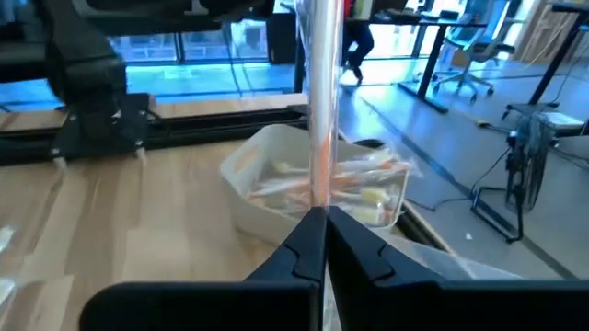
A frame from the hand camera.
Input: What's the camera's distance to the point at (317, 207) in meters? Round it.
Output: The point at (317, 207) appears at a camera distance of 0.1 metres.
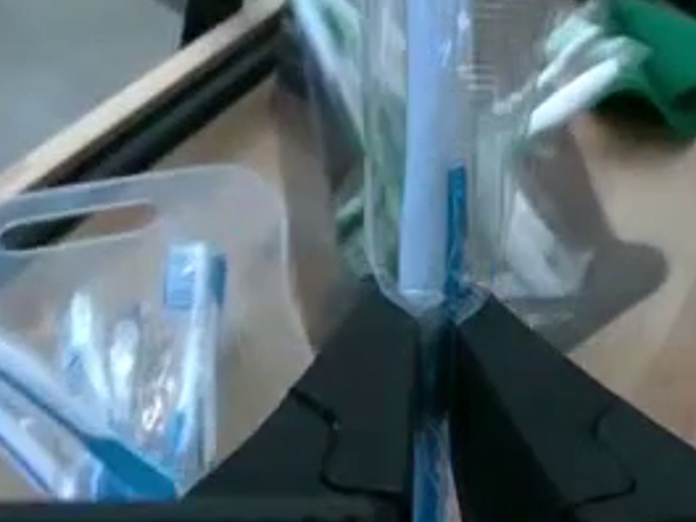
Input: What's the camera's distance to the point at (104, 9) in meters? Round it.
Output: The point at (104, 9) appears at a camera distance of 1.6 metres.
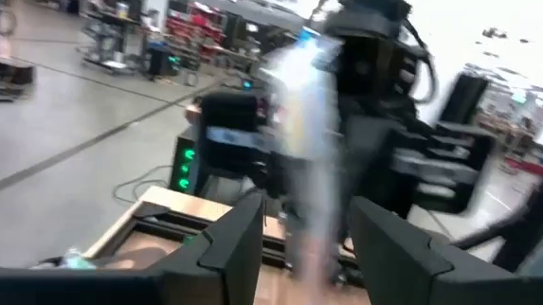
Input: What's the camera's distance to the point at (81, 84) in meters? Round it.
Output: The point at (81, 84) appears at a camera distance of 4.5 metres.
